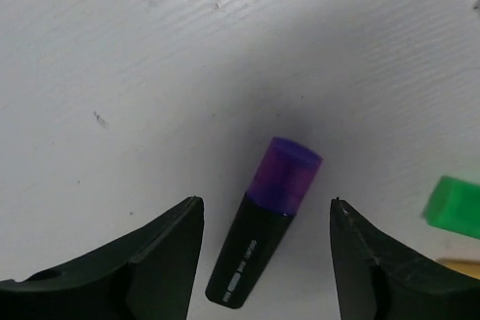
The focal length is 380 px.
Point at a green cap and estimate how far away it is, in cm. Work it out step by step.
Pixel: (466, 209)
Edge pixels: (461, 233), (476, 184)
Size in the image = √((476 - 461)² + (233 - 184)²) = 51 px
True size ≈ 2.4 cm
Distance from the camera = focal length · true size / size in the image = 380 · 2.4 / 51 = 17.9 cm
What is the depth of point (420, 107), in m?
0.176
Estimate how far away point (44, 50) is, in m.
0.171
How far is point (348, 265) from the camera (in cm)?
10.6
